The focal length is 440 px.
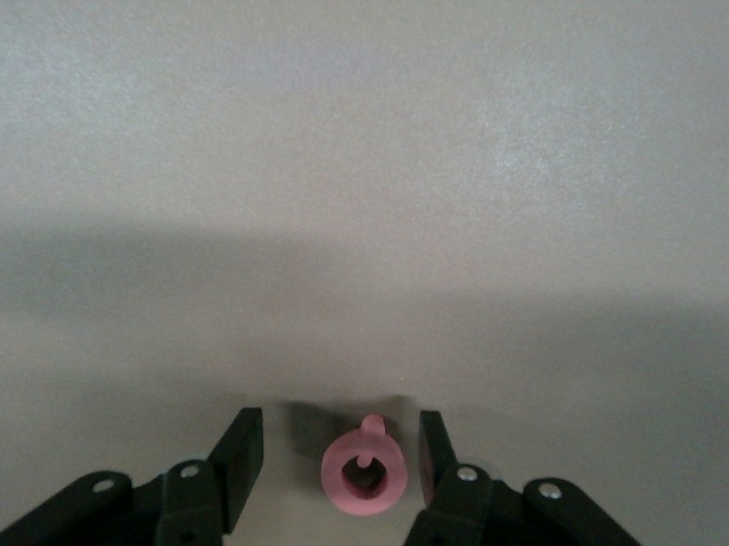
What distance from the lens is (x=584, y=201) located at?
160 mm

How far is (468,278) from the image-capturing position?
0.163 metres

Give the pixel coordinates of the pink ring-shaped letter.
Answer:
(365, 472)

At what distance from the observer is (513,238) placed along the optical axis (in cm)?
16.2

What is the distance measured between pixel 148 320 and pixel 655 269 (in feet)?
0.624

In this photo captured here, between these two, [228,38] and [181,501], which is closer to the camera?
[181,501]

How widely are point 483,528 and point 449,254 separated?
9.2cm

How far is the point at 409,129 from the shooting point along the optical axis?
154 millimetres

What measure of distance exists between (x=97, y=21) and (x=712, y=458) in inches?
11.10

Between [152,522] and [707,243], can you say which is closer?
[152,522]

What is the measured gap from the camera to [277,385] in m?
0.167

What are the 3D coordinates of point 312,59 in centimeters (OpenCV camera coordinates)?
(-1.9, -7.4, 15.0)

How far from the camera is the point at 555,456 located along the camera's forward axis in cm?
17.6

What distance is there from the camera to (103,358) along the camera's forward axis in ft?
0.536

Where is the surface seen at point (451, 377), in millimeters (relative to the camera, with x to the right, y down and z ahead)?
(32, 38, 169)

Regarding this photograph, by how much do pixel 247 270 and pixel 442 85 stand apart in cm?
9.5

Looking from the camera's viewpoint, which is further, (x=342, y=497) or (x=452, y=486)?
(x=342, y=497)

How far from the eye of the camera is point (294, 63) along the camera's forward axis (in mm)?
149
